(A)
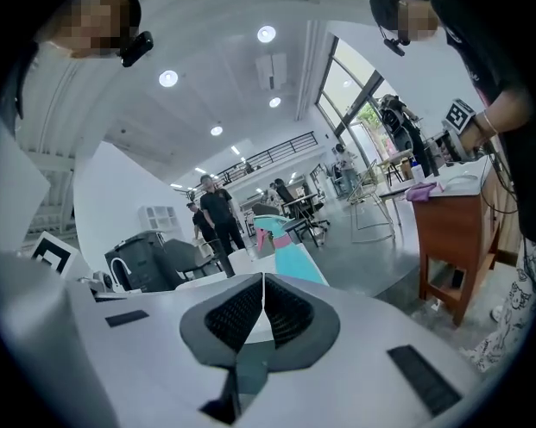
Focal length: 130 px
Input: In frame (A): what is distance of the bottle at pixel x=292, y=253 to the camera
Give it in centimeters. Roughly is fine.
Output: 21 cm
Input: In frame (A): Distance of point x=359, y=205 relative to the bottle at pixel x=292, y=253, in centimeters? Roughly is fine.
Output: 303 cm
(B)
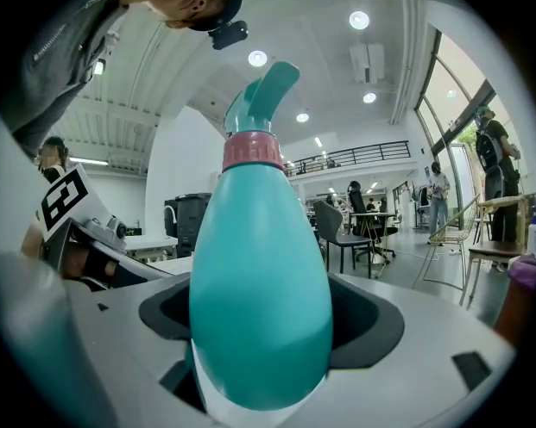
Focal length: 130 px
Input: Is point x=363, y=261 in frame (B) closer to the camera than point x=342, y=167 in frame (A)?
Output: Yep
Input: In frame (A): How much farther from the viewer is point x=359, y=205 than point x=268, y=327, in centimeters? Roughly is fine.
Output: 232 cm
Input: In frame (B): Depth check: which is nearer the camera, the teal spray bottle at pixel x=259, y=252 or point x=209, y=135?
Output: The teal spray bottle at pixel x=259, y=252
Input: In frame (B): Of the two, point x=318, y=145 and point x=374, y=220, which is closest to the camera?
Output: Point x=374, y=220
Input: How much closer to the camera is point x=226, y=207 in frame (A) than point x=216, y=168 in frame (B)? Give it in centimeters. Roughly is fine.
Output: 144 cm
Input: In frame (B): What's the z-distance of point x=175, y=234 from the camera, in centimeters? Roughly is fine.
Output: 161 cm
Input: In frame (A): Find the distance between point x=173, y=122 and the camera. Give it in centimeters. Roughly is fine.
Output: 351 cm
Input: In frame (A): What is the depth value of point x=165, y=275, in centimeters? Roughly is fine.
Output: 123 cm
